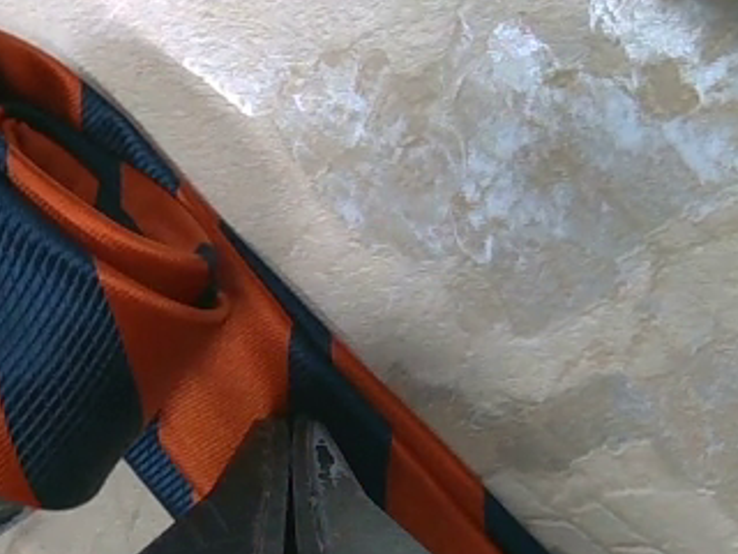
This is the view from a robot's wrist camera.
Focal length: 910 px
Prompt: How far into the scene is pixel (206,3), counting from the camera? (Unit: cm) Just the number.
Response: 14.9

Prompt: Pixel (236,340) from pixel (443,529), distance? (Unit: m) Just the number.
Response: 0.043

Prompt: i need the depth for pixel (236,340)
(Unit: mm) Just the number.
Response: 141

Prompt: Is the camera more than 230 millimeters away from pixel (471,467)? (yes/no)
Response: No.

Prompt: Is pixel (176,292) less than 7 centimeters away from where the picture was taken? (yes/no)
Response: No.

